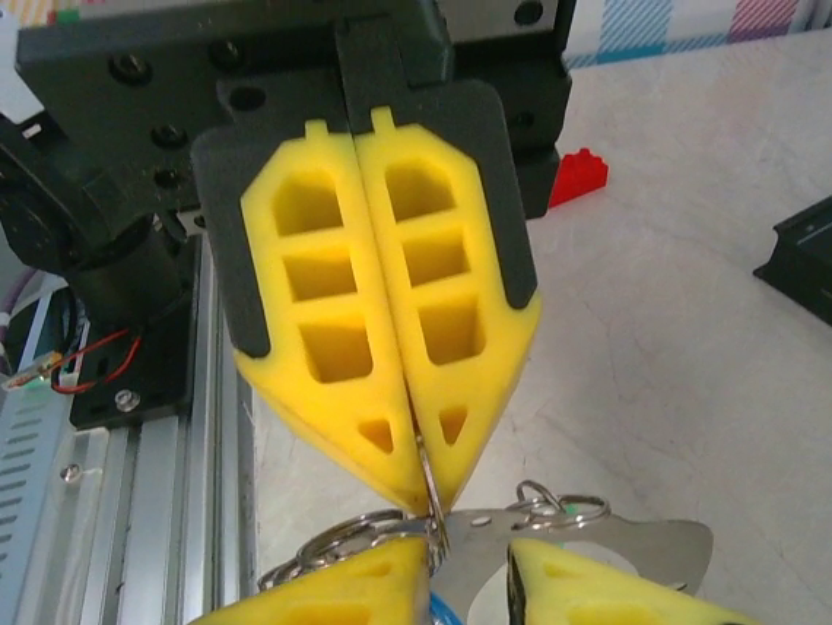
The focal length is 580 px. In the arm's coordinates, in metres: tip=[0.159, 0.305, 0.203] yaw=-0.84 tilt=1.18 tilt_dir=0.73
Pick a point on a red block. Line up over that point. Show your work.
Red block: pixel (581, 171)
Spot straight below the gripper: below the image
Error right in the image ≈ 0.094 m
Error up in the image ≈ 0.385 m
Image right, in the arm's axes = (cos(yaw), sin(yaw)) = (cos(-0.84), sin(-0.84)) = (0.667, -0.745)
Image up, in the arm's axes = (-sin(yaw), cos(yaw)) = (0.745, 0.667)
Move = error right × image right + error up × image up = 0.094 × (0.667, -0.745) + 0.385 × (0.745, 0.667) = (0.350, 0.187) m
Target = tip + move = (0.159, 0.305) + (0.350, 0.187) = (0.509, 0.492) m
Length of the move = √(0.350² + 0.187²) = 0.397 m
Lined up to begin with (within 0.02 m)? 0.397 ≥ 0.02, so no
